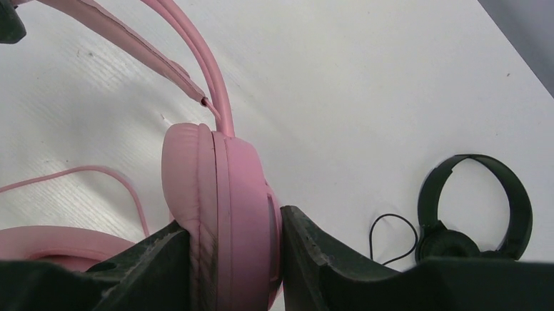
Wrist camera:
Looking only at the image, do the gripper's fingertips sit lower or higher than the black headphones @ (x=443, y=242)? In the image, the gripper's fingertips appear higher than the black headphones @ (x=443, y=242).
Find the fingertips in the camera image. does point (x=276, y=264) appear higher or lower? Point (x=276, y=264) is lower in the camera image.
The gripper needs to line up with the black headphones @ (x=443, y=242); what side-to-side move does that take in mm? 237 mm right, roughly.
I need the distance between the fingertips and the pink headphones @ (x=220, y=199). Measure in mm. Around 44 mm, I'd say.
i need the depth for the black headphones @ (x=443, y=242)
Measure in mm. It's about 368 mm away.
